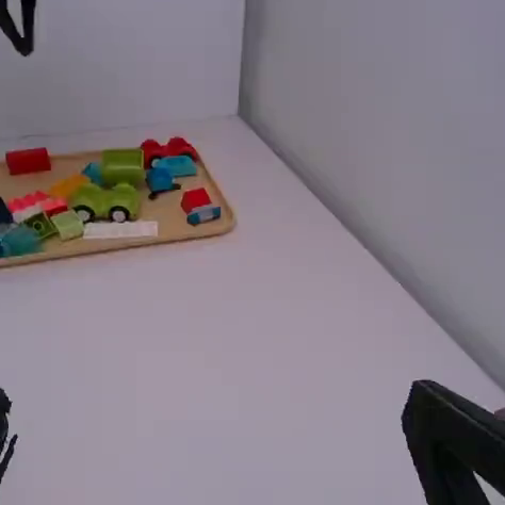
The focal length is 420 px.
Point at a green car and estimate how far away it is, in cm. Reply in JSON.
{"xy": [117, 204], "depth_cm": 56.9}
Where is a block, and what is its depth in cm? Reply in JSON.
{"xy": [68, 223], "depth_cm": 53.8}
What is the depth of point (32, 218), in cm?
53.5
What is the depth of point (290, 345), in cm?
42.8
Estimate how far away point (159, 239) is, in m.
0.546
